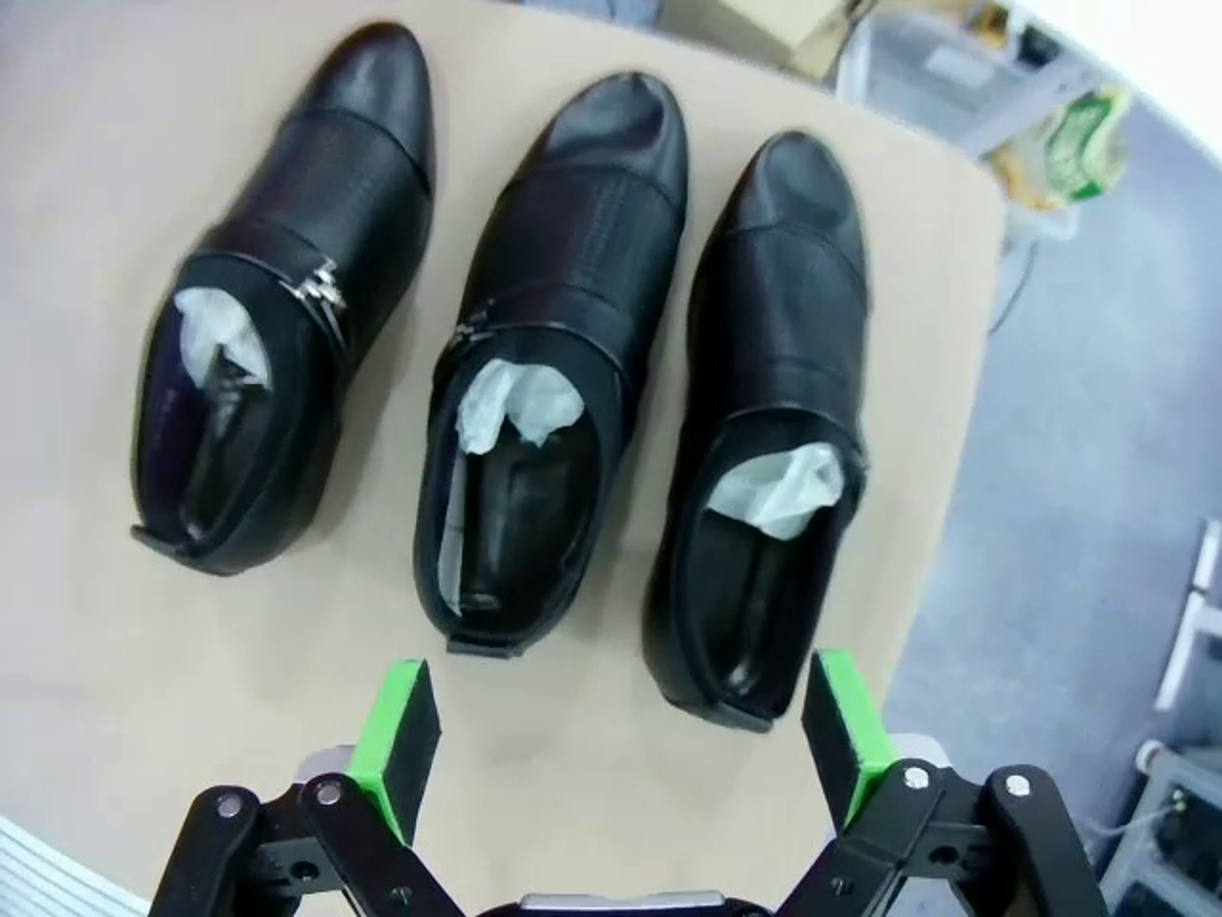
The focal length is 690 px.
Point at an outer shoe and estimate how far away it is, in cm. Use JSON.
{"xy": [770, 440], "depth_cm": 23.8}
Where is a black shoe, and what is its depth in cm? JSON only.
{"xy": [308, 266], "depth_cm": 24.0}
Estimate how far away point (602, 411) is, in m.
0.238
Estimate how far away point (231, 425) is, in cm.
26.9
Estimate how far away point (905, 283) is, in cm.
33.5
